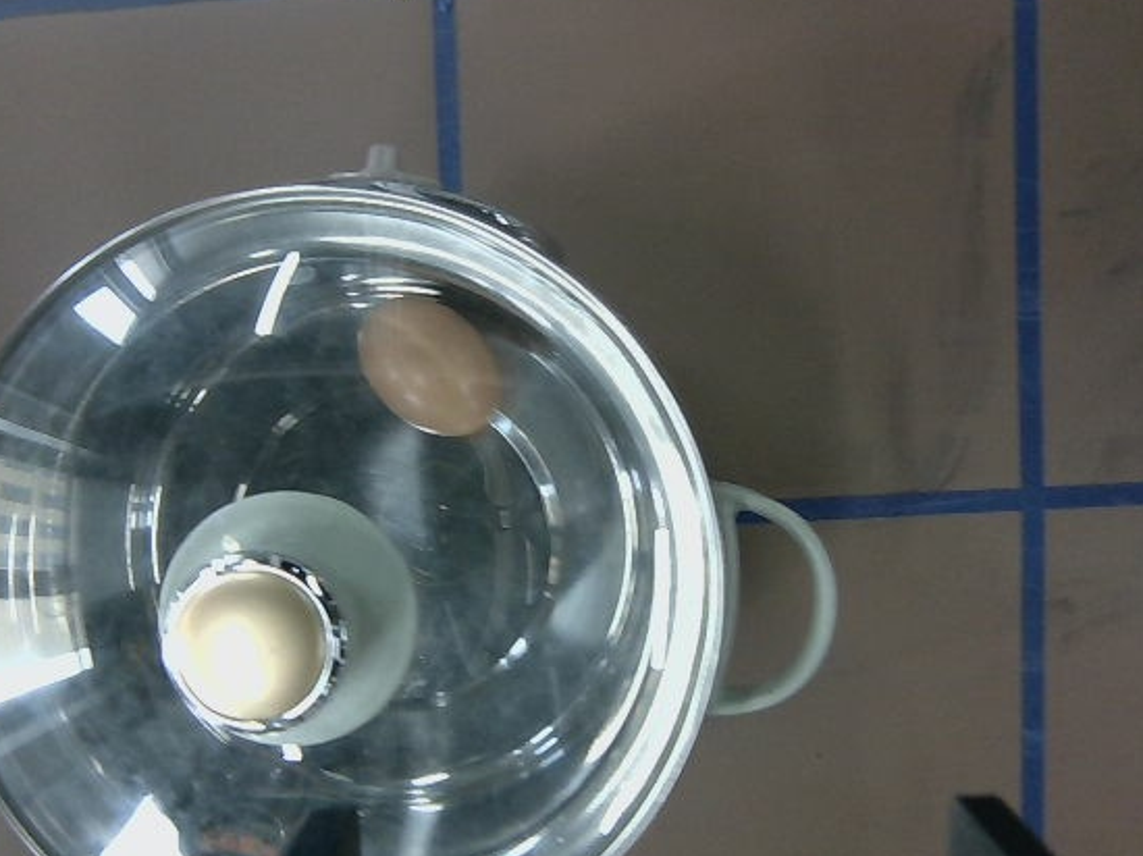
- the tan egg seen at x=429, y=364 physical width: 5 centimeters
